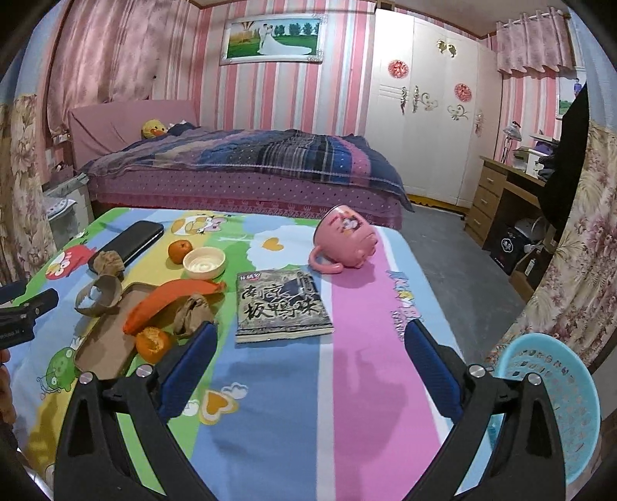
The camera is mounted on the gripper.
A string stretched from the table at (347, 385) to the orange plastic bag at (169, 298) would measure 0.187 meters.
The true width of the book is 0.093 meters.
